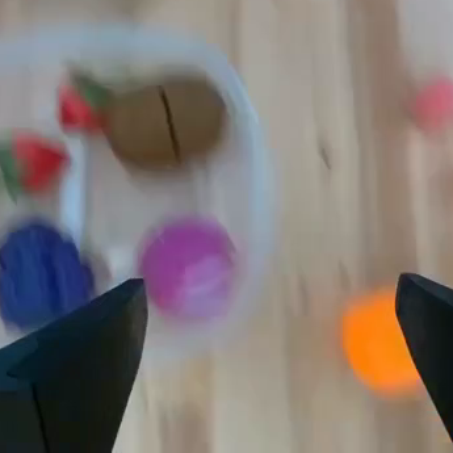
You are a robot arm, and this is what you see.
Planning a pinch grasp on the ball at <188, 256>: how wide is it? Around 47 millimetres across.
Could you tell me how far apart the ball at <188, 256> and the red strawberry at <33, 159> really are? Best guess: 101 millimetres.
